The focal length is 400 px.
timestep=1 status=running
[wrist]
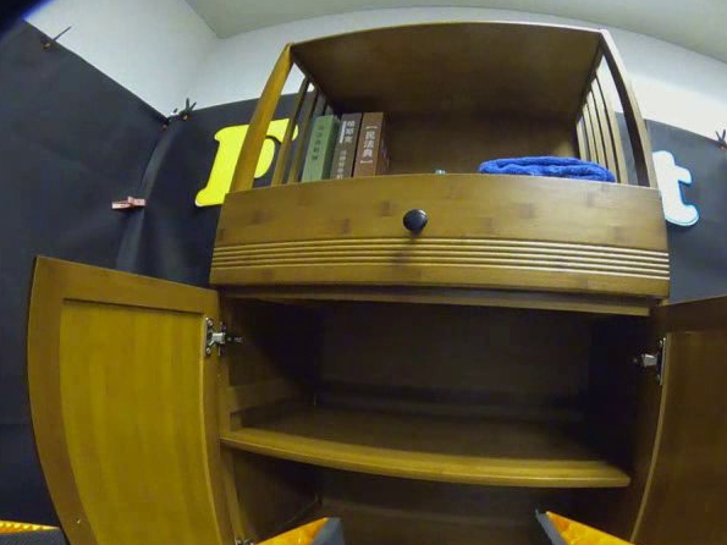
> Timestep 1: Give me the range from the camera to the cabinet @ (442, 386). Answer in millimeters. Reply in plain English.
About 705 millimetres from the camera.
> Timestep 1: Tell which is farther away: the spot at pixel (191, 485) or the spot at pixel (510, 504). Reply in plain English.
The spot at pixel (510, 504).
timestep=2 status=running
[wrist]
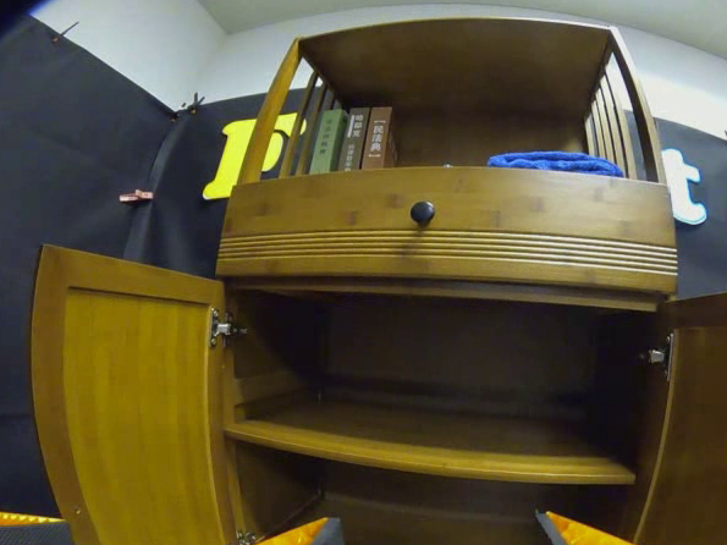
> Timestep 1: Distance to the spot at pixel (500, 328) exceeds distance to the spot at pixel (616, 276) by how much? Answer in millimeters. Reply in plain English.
Roughly 367 millimetres farther from the camera.
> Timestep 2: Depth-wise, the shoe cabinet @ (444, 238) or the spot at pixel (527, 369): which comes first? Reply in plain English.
It's the shoe cabinet @ (444, 238).
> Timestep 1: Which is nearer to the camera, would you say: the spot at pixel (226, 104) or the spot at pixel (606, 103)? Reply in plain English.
The nearer one is the spot at pixel (606, 103).
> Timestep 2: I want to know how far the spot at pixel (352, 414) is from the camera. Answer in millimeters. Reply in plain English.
Around 598 millimetres.
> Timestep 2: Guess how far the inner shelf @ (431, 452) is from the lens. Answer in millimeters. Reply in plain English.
410 millimetres or so.
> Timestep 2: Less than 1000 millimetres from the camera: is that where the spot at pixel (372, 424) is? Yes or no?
Yes
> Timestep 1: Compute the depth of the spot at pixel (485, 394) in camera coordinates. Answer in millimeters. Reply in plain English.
It's roughly 681 millimetres from the lens.
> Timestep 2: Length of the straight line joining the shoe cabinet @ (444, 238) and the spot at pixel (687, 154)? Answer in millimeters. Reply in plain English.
That's roughly 1012 millimetres.
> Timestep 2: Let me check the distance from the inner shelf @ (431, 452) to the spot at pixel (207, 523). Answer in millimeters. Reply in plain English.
About 317 millimetres.
